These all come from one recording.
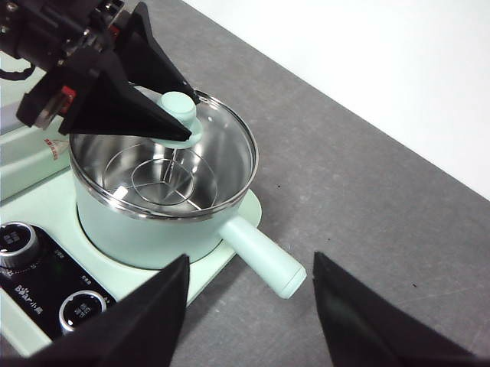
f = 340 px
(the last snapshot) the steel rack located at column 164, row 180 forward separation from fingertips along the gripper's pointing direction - 9 in
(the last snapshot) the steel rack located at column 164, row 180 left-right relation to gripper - Left
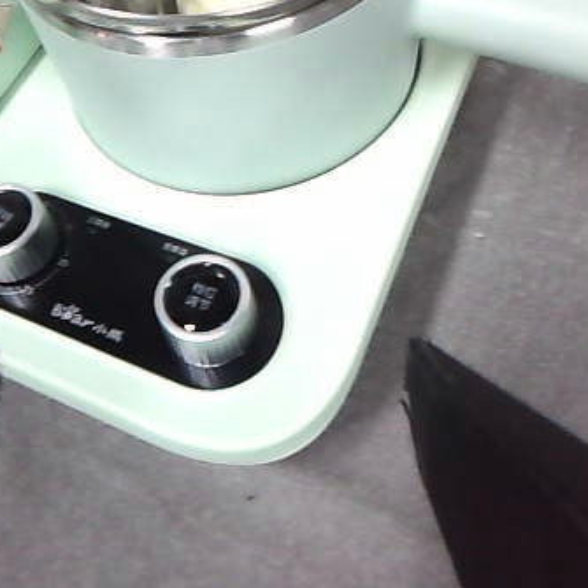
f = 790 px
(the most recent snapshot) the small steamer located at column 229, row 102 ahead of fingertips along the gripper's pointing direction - 6 in
